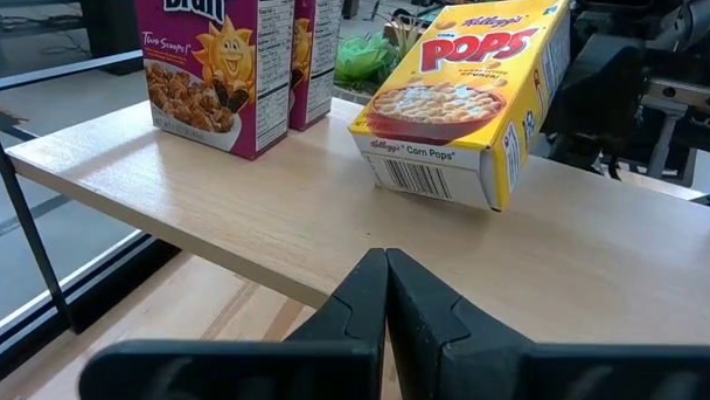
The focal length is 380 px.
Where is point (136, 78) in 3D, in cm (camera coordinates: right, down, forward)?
(-158.1, -87.2, 270.6)

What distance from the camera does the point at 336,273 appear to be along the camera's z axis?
0.16m

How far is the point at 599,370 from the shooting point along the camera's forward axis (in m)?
0.04

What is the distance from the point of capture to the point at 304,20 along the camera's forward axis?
0.22m

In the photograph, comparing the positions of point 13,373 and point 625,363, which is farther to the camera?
point 13,373

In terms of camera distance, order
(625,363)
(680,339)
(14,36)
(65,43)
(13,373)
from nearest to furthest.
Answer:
1. (625,363)
2. (680,339)
3. (13,373)
4. (14,36)
5. (65,43)

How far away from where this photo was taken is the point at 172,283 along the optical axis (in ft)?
1.05

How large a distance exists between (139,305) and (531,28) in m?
0.33

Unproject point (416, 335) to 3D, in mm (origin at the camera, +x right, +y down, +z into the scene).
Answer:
(12, 26, 72)

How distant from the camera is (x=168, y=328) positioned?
28.5cm

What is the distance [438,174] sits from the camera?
178mm

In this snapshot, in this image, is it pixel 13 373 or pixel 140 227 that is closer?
pixel 140 227

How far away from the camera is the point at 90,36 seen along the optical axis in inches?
105.04

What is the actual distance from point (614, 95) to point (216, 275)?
0.33m

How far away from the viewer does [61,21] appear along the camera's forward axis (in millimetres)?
2772

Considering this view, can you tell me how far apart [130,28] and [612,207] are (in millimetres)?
3246

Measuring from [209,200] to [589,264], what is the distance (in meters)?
0.20

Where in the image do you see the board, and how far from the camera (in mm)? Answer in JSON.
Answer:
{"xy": [211, 209], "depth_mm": 183}
